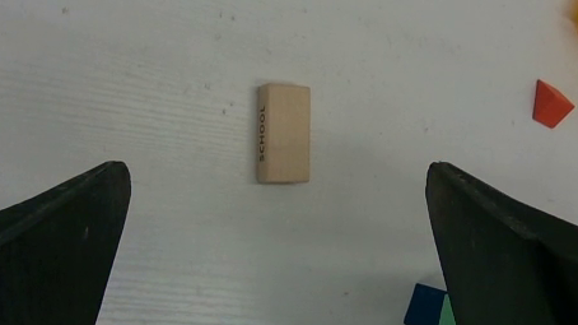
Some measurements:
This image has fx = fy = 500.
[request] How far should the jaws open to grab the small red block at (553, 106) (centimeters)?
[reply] I'd estimate 3.2 centimeters.
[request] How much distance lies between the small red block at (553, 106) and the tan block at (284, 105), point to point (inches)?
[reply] Straight line: 10.8 inches.
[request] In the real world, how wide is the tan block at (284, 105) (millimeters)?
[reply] Close to 32 millimeters.
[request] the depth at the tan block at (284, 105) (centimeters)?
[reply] Around 30.1 centimeters.
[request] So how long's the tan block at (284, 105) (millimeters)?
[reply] Around 59 millimeters long.
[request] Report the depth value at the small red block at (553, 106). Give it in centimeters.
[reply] I'd estimate 44.0 centimeters.
